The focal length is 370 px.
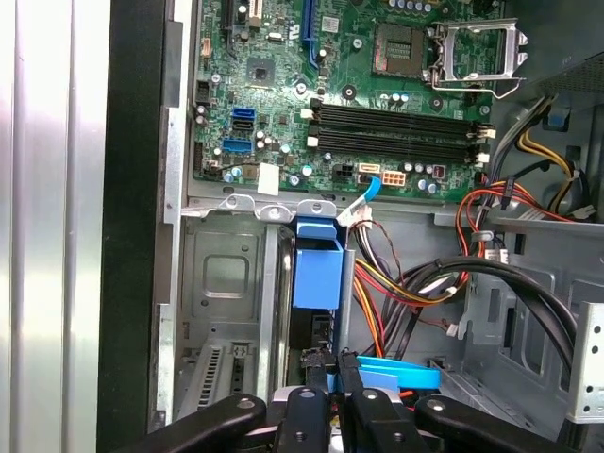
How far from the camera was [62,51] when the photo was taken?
0.288 metres

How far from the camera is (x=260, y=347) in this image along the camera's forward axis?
0.168 metres

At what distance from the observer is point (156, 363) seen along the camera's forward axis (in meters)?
0.148

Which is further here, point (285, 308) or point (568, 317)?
point (568, 317)

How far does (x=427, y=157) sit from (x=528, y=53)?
0.109 m

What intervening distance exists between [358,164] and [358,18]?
117 mm

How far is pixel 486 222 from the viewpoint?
30.5cm

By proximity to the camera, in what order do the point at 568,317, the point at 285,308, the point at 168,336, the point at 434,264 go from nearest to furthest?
the point at 168,336 < the point at 285,308 < the point at 568,317 < the point at 434,264

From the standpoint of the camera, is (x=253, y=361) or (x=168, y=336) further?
(x=253, y=361)

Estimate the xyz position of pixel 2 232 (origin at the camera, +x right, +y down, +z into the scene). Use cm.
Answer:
(-23.8, 0.1, 29.3)

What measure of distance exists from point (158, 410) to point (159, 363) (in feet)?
0.064

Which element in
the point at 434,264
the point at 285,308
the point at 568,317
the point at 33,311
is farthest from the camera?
the point at 33,311

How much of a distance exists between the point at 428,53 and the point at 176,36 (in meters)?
0.237

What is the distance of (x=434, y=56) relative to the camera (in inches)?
12.09

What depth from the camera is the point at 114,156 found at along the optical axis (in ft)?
0.443

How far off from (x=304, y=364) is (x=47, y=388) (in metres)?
0.275

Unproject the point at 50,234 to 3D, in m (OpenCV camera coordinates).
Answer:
(-0.203, 0.003, 0.298)

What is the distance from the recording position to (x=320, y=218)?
165 mm

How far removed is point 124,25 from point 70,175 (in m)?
0.206

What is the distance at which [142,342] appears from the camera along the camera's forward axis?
142 millimetres

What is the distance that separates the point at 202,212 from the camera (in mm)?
157

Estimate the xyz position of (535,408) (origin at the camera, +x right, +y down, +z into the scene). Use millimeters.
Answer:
(159, 121, 252)
